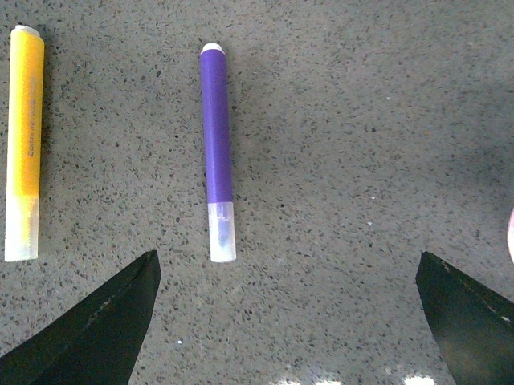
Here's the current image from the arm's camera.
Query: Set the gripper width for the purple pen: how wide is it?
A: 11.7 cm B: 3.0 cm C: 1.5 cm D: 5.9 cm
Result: C
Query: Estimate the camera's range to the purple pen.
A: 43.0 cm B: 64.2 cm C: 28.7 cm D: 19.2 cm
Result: D
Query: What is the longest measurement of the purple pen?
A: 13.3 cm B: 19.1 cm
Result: A
